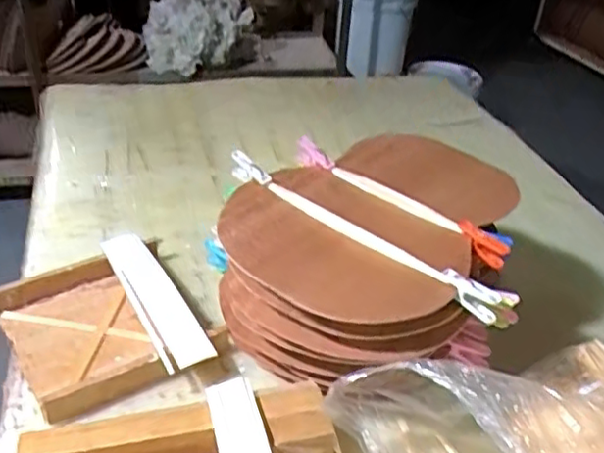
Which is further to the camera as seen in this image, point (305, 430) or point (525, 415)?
point (305, 430)

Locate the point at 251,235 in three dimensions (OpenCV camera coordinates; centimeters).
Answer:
(-4.8, 0.9, 63.4)

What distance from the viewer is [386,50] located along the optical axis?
2.086 m

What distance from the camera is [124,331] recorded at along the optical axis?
0.756 metres

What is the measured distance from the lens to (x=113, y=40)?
1.571 meters

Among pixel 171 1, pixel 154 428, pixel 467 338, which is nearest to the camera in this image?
pixel 154 428

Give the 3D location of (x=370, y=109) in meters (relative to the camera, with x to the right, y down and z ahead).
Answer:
(0.122, -0.210, 1.195)

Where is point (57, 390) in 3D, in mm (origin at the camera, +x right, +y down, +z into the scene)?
(-239, 161, 651)

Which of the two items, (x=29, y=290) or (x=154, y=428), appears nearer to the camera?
(x=154, y=428)

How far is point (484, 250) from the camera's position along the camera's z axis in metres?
0.636

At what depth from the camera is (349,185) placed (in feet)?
2.304

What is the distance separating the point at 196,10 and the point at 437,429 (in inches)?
52.91

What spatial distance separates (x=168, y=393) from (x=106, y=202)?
0.359 m

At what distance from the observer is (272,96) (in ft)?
3.926

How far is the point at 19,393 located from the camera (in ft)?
2.234

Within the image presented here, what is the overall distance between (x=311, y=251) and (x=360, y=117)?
22.53 inches

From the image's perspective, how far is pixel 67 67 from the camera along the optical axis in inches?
66.20

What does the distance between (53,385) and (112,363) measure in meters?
0.061

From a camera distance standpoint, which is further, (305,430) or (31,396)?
(31,396)

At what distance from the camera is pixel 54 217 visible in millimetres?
931

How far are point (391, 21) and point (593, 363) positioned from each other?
1593 millimetres

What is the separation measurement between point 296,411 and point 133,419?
14.8cm

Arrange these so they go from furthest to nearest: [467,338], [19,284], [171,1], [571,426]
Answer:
[171,1] → [19,284] → [467,338] → [571,426]
